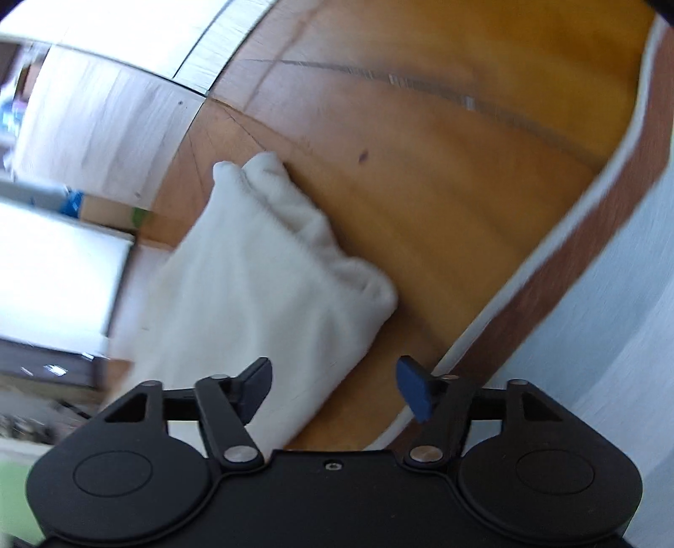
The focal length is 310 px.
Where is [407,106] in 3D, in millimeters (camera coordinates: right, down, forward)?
(52, -130, 187)

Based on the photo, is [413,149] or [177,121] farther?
[177,121]

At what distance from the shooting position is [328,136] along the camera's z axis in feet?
0.809

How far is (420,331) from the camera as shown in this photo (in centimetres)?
15.2

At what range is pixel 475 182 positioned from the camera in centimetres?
14.4

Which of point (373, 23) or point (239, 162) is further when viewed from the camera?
point (239, 162)

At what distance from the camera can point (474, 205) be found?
14.2 centimetres

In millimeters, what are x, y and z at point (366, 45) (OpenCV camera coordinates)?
(33, -247, 242)

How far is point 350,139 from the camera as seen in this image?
0.735 ft

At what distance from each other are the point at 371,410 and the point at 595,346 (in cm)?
11.8

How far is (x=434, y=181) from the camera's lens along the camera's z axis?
162mm

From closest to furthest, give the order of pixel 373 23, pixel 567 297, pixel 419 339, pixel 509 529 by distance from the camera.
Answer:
pixel 509 529
pixel 567 297
pixel 419 339
pixel 373 23

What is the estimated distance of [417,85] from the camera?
0.184 meters

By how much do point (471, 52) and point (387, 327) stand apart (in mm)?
196

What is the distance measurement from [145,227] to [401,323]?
1014 millimetres

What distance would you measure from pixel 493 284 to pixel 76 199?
1.314m

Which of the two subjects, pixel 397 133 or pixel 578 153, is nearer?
pixel 578 153

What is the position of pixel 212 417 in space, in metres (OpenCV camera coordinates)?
(-0.030, 0.031, 0.071)

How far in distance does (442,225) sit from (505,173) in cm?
4.4

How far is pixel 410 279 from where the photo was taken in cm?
16.3

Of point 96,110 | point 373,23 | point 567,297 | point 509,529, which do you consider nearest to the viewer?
point 509,529

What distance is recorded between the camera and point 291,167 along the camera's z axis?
0.912 ft

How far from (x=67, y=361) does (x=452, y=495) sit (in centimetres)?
282.2
